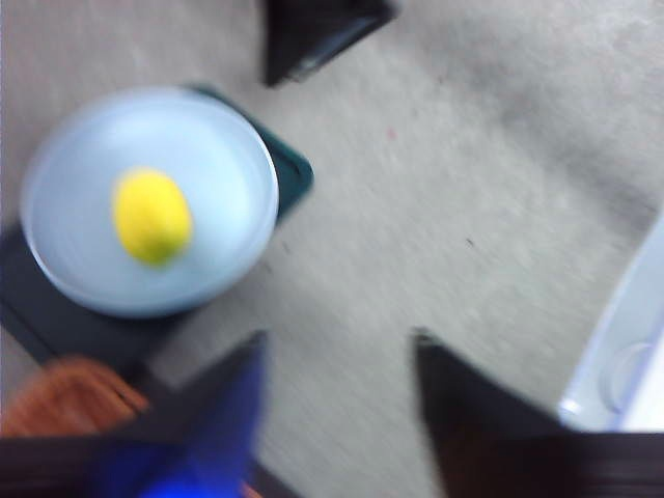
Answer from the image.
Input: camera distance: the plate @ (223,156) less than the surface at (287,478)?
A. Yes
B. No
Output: B.
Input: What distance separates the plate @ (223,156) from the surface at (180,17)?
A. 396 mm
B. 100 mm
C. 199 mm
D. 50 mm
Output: C.
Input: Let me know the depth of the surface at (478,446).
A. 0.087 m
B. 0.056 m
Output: A.
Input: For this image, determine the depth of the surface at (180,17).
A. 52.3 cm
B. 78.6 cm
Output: A.
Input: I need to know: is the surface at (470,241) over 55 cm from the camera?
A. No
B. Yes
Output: A.
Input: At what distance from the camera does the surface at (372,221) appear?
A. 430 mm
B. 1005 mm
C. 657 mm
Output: A.
